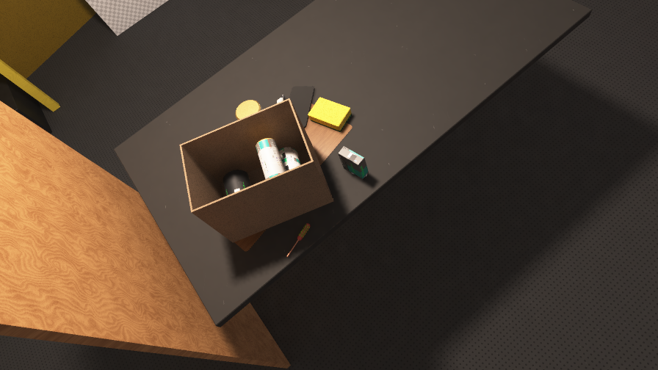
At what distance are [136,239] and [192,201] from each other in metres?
0.394

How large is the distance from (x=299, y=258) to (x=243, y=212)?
198mm

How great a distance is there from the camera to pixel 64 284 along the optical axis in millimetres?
731

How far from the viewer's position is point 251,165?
1155 mm

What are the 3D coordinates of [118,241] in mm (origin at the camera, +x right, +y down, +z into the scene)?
(-566, 153, 1067)

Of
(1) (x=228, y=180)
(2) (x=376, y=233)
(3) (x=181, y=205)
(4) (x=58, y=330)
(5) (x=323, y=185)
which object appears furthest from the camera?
(2) (x=376, y=233)

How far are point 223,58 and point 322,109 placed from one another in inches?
67.64

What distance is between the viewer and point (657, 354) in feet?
4.688

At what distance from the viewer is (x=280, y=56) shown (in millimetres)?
1370

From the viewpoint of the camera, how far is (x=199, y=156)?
1047 mm

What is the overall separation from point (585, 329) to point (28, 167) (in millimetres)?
1876

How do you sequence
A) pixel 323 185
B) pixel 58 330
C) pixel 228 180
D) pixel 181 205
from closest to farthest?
pixel 58 330, pixel 323 185, pixel 228 180, pixel 181 205

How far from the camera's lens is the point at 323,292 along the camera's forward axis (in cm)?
179.5

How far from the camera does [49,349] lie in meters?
1.970

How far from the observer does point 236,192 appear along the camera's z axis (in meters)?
0.893

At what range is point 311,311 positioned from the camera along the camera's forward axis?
1.769m

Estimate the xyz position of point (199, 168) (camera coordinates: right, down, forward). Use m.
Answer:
(-0.344, -0.044, 1.052)

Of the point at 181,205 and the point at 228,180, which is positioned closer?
the point at 228,180

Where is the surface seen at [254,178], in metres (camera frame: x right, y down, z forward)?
(-0.219, -0.020, 1.164)

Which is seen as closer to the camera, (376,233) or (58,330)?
(58,330)

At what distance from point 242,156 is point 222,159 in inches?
2.15

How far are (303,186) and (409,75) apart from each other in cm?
51.8

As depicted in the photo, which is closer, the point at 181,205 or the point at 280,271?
the point at 280,271
